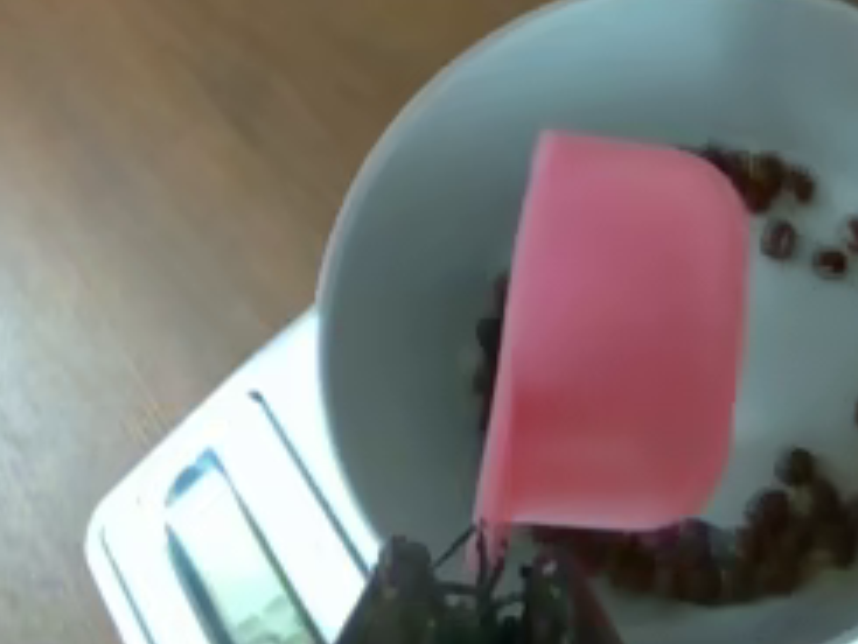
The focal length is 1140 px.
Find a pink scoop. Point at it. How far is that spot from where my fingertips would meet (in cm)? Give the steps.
Where the fingertips would meet: at (499, 608), depth ≈ 9.5 cm
Pink scoop: at (625, 313), depth ≈ 10.4 cm
Ahead = object depth − fingertip depth = 10.4 − 9.5 = 0.9 cm
Right of the fingertips ≈ 1.2 cm
Down from the fingertips ≈ -2.4 cm
Straight-line distance = √(ahead² + right² + down²) = √(0.9² + 1.2² + (-2.4)²) = 2.8 cm
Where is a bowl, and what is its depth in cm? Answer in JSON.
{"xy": [677, 57], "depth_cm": 21.8}
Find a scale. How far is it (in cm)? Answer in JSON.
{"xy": [225, 607], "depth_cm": 25.8}
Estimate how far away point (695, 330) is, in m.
0.106
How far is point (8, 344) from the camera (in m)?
0.332
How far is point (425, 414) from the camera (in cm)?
21.4
